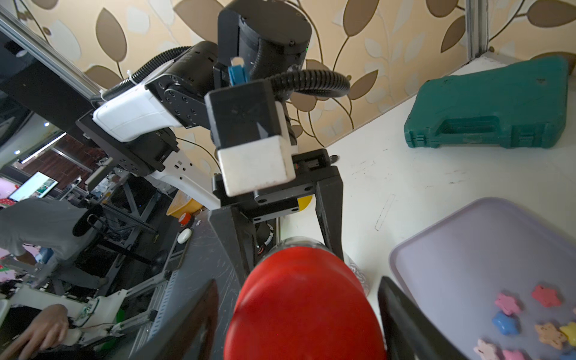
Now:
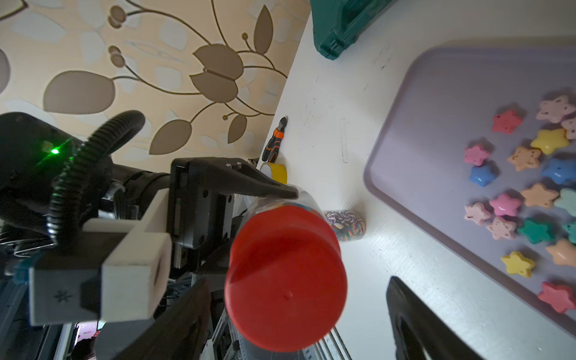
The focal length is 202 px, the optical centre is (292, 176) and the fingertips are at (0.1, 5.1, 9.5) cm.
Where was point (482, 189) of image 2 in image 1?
[500, 336]
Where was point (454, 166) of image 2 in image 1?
[481, 300]
